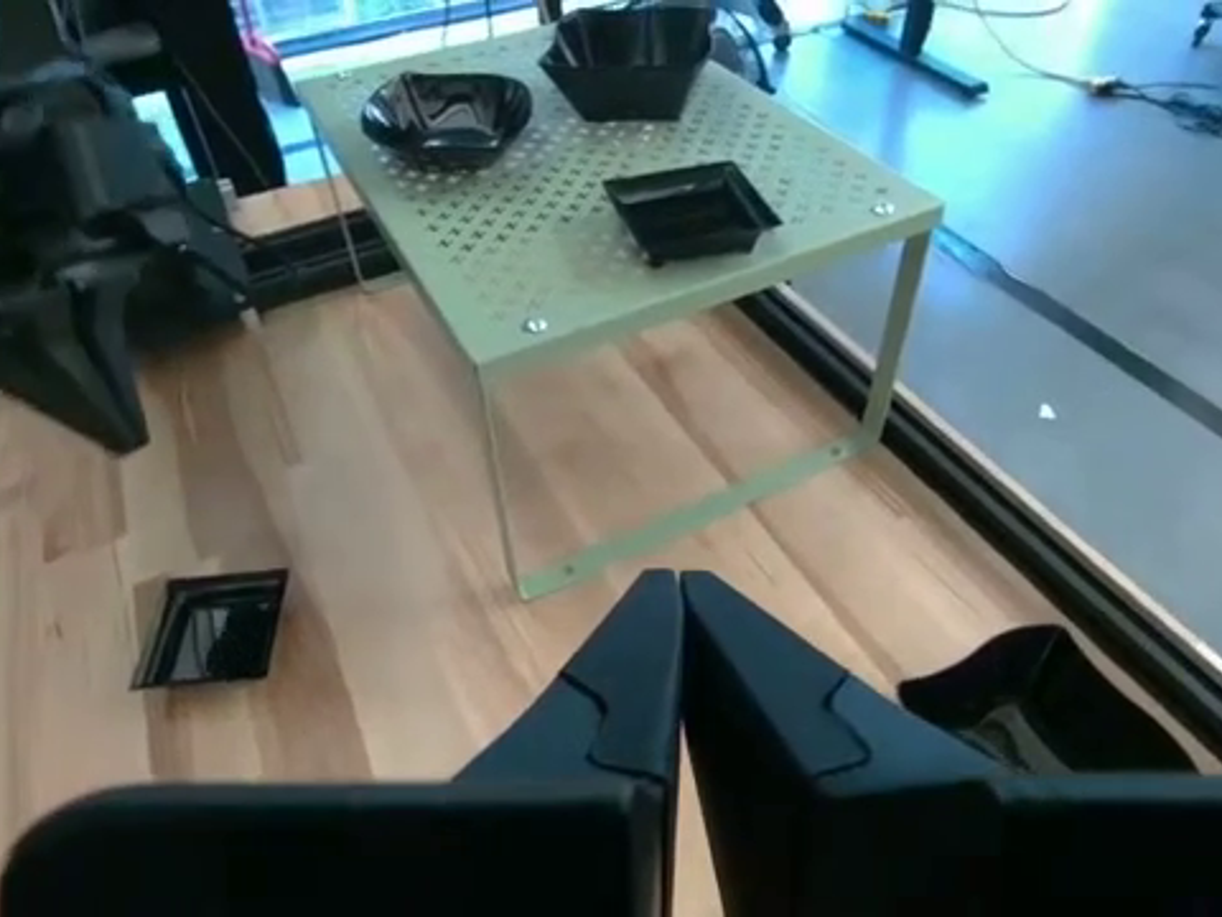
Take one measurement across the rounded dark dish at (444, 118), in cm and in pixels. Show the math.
Actual span: about 8.1 cm
Opposite edges: (362, 122), (525, 122)
Apparent span = 525 - 362 = 163 px
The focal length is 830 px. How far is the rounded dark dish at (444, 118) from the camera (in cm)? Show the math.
Distance from the camera = focal length * actual span / apparent span = 830 * 8.1 / 163 = 41.2 cm
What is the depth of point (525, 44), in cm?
52.7
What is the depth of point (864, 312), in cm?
202.1
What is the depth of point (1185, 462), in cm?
163.5
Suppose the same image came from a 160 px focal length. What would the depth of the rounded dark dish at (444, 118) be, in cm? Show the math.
Distance from the camera = focal length * actual span / apparent span = 160 * 8.1 / 163 = 8.0 cm
